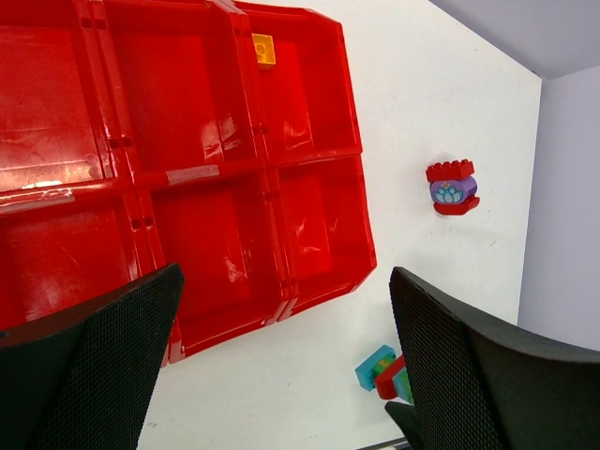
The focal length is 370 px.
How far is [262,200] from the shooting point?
353 millimetres

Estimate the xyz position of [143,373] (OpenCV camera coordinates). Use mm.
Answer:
(-49, 46, 116)

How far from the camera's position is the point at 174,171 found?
29.8 centimetres

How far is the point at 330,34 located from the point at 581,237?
643 millimetres

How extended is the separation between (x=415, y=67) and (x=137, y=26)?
0.402 meters

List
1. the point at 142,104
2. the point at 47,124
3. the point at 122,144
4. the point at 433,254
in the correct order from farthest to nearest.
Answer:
the point at 433,254 > the point at 142,104 > the point at 47,124 > the point at 122,144

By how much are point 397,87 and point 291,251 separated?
0.328 meters

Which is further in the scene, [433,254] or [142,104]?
[433,254]

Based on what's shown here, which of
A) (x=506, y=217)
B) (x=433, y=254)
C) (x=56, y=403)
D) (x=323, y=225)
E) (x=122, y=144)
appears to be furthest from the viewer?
(x=506, y=217)

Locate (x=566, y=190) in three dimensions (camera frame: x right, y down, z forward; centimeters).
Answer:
(54.0, -7.4, 73.1)

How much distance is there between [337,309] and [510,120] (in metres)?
0.521

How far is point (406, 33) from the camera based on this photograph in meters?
0.546

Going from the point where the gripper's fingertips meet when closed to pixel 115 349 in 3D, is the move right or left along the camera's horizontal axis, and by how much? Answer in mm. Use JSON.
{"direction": "left", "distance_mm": 43}

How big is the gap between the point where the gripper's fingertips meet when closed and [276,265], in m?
0.213

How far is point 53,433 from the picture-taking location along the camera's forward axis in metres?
0.074

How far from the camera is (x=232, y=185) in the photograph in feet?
1.314

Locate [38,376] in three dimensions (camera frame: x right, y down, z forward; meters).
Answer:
(-0.049, 0.028, 0.068)

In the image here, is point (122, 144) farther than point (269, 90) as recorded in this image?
No

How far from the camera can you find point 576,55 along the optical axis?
68.9 centimetres

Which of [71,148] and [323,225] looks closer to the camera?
[71,148]

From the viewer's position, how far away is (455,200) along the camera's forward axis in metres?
0.561

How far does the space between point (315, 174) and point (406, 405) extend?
0.966ft

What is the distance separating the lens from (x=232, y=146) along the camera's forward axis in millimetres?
378

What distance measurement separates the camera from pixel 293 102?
17.58 inches

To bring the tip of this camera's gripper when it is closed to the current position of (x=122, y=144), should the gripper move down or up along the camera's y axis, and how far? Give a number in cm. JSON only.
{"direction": "up", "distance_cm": 8.1}

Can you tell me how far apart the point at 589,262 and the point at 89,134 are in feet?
2.759

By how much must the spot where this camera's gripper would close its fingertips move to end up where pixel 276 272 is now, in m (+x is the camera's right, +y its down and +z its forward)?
(-0.016, 0.027, 0.213)
